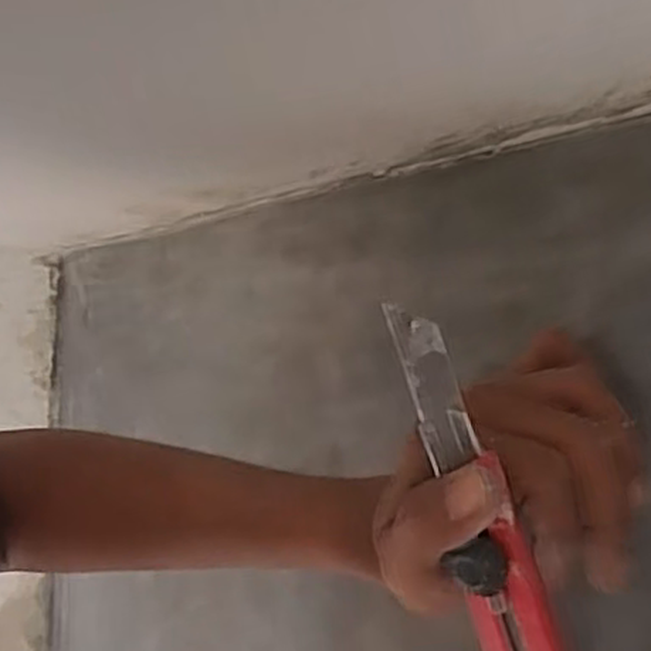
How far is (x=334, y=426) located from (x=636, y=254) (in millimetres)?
231

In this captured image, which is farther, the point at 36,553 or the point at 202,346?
the point at 202,346

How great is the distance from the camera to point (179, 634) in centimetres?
71.6

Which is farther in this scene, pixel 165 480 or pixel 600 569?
pixel 165 480

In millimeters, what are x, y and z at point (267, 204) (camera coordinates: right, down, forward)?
(-39, -83, 574)

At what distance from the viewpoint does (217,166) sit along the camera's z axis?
474mm

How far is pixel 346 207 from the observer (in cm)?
48.4

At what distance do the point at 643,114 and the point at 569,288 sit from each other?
0.07 meters

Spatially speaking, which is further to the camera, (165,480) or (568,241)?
(165,480)

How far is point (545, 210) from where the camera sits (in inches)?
13.28

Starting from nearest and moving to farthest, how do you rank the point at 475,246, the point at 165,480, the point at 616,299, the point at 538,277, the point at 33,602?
the point at 616,299, the point at 538,277, the point at 475,246, the point at 165,480, the point at 33,602

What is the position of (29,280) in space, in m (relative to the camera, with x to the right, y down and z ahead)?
(-0.376, -0.059, 1.085)

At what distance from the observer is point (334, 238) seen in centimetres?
49.4

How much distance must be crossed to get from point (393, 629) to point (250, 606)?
0.18 metres

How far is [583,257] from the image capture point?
319 mm

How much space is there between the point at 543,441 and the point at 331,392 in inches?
8.93

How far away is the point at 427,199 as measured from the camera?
1.365ft

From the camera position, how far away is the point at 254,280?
60.3 cm

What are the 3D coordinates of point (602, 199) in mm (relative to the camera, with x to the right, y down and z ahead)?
(104, -48, 309)

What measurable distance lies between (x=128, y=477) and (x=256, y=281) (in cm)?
20.9

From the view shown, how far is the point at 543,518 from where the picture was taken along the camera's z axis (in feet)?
0.87

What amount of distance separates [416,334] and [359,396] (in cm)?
20.5

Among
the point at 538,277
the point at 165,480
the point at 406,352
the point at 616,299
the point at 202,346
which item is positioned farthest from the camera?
the point at 202,346
